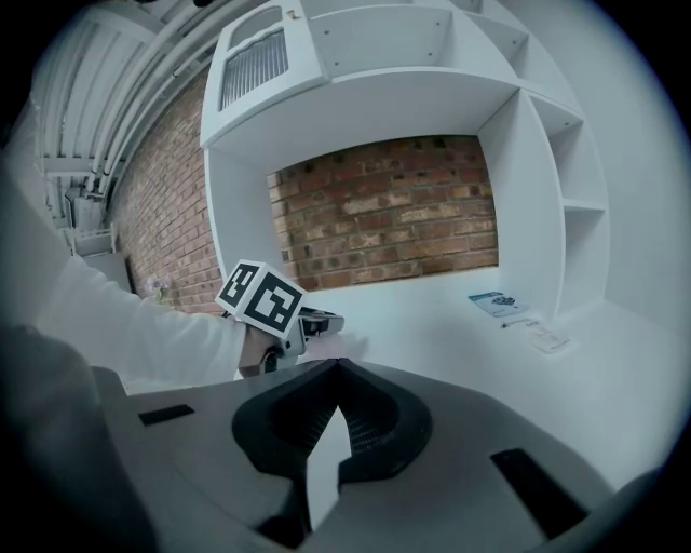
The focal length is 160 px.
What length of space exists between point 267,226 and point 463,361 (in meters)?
0.589

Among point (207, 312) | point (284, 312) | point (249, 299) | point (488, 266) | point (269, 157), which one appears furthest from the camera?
point (207, 312)

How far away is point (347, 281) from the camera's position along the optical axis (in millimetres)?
579

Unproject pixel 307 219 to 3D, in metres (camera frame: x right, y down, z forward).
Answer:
(-0.133, -0.203, 0.554)

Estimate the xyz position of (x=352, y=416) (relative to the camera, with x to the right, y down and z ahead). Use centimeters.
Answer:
(0.5, 8.7, 8.4)

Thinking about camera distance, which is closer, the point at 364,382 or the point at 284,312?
the point at 364,382

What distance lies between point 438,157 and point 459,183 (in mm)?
110

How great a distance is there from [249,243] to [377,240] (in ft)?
1.258

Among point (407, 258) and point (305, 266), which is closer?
point (407, 258)

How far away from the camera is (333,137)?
0.356m

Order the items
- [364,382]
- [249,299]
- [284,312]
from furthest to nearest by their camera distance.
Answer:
[284,312] > [249,299] > [364,382]

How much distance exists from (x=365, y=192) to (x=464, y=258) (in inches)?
15.89

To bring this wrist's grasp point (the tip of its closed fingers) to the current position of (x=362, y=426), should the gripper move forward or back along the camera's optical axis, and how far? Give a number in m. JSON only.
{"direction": "back", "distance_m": 0.032}

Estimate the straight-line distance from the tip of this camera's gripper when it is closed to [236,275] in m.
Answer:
0.152

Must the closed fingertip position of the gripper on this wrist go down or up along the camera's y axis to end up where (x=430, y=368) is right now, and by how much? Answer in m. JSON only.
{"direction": "down", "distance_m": 0.105}

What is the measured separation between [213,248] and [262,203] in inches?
17.54

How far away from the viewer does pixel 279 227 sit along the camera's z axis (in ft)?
1.899

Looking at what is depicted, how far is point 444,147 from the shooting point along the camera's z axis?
412mm

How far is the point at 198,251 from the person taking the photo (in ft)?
2.245

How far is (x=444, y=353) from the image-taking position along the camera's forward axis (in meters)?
0.264

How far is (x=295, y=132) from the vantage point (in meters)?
0.302

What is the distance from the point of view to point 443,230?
481 millimetres

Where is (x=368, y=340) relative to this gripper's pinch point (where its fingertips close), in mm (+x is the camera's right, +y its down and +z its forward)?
(62, 94, 256)

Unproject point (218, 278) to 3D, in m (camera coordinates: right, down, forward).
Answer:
(-0.623, 0.005, 0.692)

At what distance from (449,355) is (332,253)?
1.490 feet

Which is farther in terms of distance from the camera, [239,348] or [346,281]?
[346,281]

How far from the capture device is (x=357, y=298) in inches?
20.69
